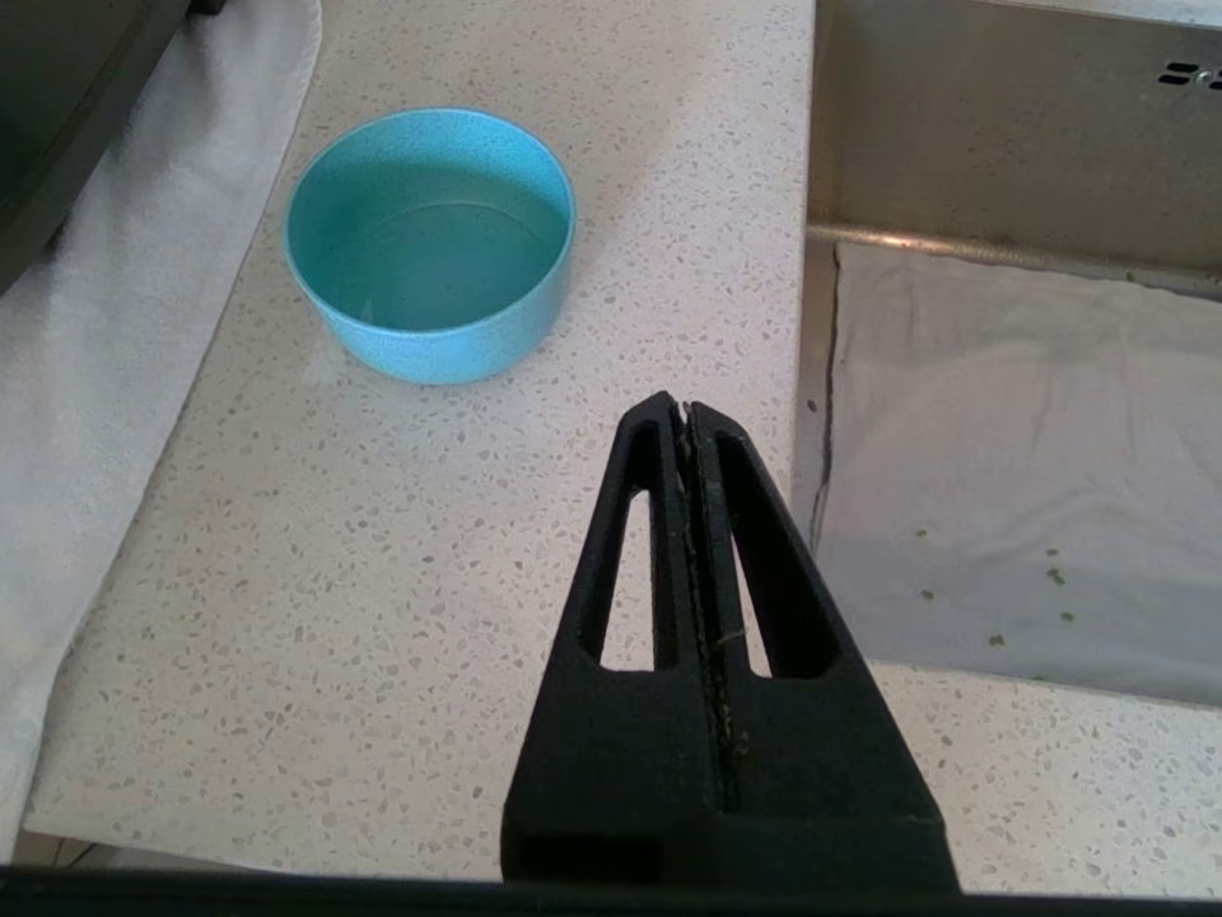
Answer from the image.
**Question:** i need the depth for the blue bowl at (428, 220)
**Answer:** Roughly 35.1 centimeters from the viewpoint.

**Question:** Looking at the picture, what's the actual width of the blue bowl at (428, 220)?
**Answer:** Around 11.0 centimeters across.

